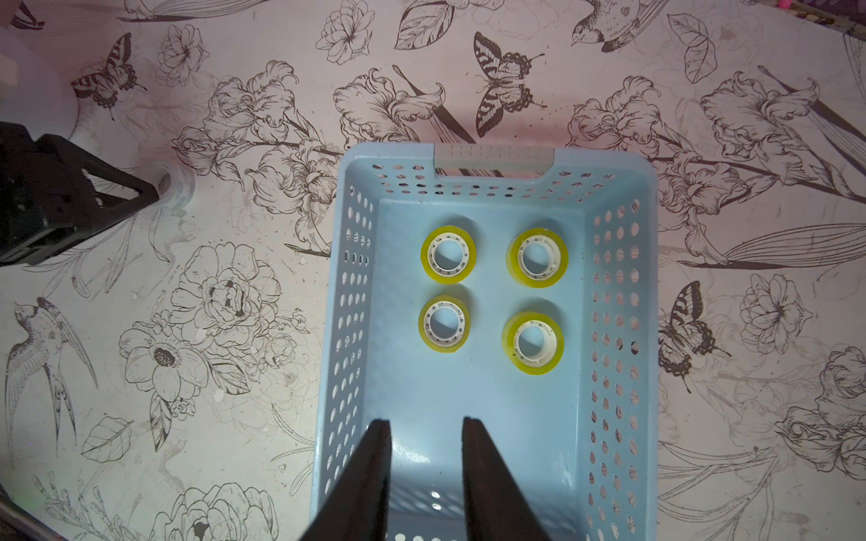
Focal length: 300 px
To reach the blue basket at (569, 423) from the image centre, should the gripper move towards or away from the image's right edge?
a) towards
b) away from
-> a
Would lifting the blue basket at (569, 423) straight up in the picture leave it on the left side of the image?
a) yes
b) no
-> b
